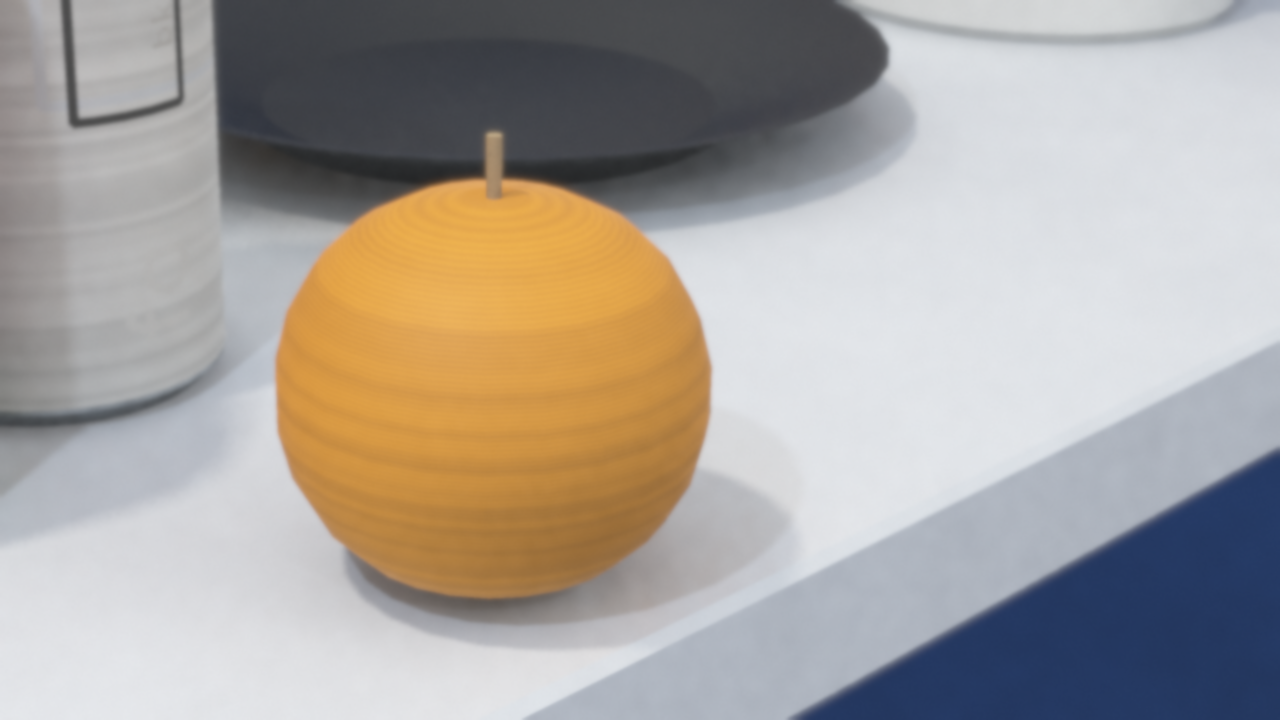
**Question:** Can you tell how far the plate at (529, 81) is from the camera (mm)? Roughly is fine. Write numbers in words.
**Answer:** Six hundred seventy-two millimetres

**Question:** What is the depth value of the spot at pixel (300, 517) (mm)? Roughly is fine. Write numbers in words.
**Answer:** Four hundred thirty-six millimetres

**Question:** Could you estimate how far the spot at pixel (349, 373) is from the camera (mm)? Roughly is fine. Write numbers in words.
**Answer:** Three hundred seventy-nine millimetres

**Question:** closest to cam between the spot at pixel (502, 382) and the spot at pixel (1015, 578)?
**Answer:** The spot at pixel (502, 382)

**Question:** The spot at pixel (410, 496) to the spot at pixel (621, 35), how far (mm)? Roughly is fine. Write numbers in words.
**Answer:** Three hundred forty-eight millimetres

